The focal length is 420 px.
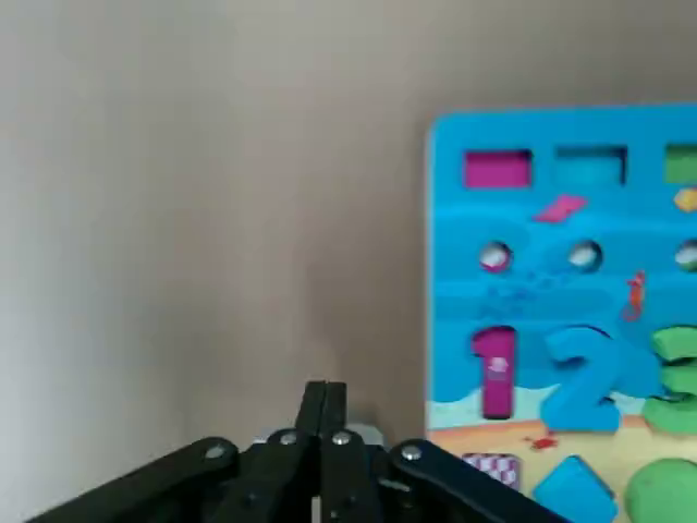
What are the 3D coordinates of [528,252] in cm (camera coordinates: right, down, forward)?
(6.7, -0.6, 15.7)

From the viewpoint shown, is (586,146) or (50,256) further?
(50,256)

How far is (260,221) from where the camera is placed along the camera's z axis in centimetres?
17.3

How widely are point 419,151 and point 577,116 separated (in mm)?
57

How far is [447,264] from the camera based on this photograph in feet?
0.529

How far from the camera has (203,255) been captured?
17.8 cm

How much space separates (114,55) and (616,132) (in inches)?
7.69

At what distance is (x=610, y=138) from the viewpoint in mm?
150

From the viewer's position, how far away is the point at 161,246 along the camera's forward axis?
0.587 feet

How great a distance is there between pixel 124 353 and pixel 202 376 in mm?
37

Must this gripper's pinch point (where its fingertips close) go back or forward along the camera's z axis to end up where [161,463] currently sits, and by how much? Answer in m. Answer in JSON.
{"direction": "back", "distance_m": 0.057}

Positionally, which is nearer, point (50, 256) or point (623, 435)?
point (623, 435)

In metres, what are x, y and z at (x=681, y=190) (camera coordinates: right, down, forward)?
(0.118, -0.028, 0.150)

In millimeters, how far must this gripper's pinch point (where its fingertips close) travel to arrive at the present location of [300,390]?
29

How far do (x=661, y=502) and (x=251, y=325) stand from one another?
0.174 metres

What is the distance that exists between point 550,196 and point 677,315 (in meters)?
0.065

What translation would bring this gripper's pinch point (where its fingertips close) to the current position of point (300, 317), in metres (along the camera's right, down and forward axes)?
(-0.013, -0.030, 0.021)

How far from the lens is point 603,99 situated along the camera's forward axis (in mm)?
153

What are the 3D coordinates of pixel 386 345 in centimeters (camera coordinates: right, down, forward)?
(1.5, 3.2, 17.5)

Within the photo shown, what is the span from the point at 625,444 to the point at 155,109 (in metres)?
0.230

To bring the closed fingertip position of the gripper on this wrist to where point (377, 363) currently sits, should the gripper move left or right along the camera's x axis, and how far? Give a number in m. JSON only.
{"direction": "right", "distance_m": 0.020}

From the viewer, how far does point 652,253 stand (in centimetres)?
15.3

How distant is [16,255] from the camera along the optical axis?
0.187 meters

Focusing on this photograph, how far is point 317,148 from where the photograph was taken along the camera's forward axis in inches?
6.55
